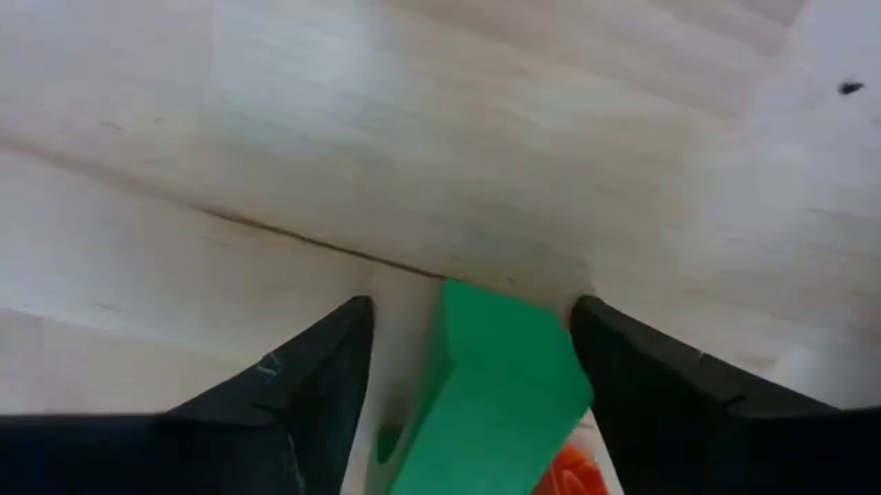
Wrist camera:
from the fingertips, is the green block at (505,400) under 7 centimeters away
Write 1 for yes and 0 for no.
1

